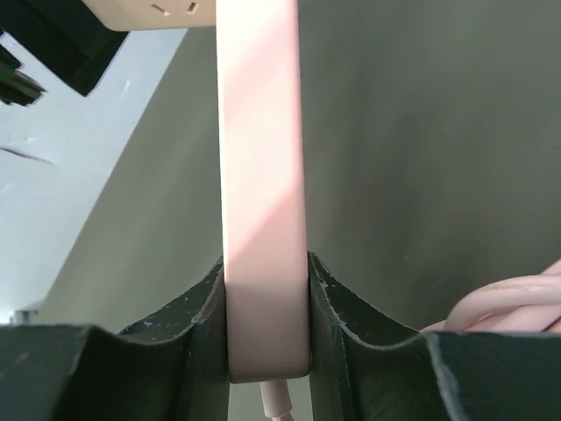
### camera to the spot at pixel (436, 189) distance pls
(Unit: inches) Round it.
about 6 inches

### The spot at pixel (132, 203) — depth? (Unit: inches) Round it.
about 14 inches

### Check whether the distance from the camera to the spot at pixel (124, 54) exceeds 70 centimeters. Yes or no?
no

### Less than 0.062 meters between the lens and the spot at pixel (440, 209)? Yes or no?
no

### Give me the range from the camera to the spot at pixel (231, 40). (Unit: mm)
about 112 millimeters

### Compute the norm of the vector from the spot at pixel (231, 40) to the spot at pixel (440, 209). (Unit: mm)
about 108 millimeters

